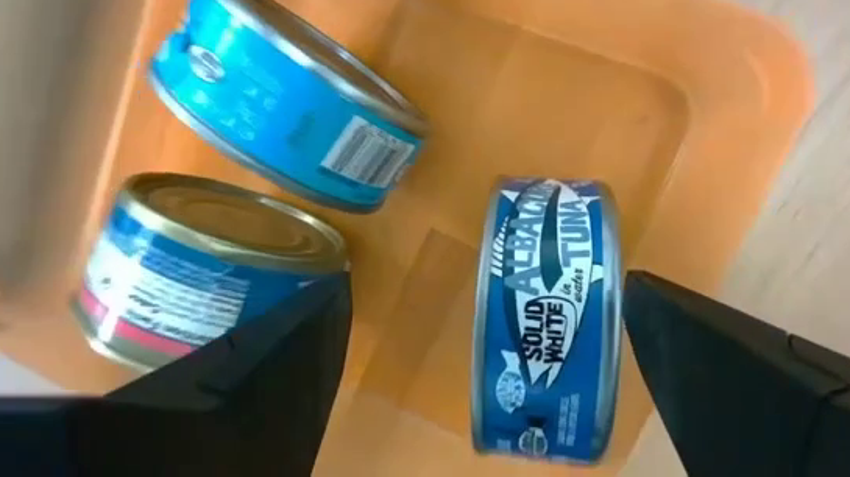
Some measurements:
Suppose the pink-labelled can at (198, 267) and a cup placed at the exact middle of the image trade positions. Which way does the pink-labelled can at (198, 267) travel, right or left? Format: JSON
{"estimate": "right"}
Turning the picture 90 degrees clockwise into portrait, which half would hold the orange tray at (690, 89), the bottom or top? Format: JSON
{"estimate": "bottom"}
